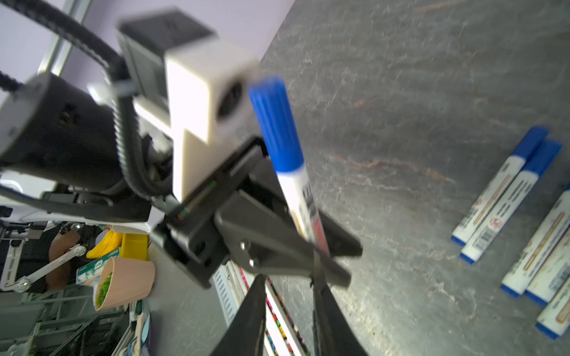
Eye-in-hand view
What's the camera's distance to the small cap near (505,288), in centimeters? Format: JSON
Answer: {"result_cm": 18.9}
Compute the norm of the vector from the blue cap near (268,93) to the small cap near (505,288). I need it in centimeters. Format: JSON
Answer: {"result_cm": 27.7}
What distance separates the blue cap near (268,93) from the camera, in centimeters? Format: JSON
Answer: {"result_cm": 6.8}
will need to grip the blue cap near (268,93), how wide is it
I need it in centimeters. Format: JSON
Answer: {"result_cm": 1.2}
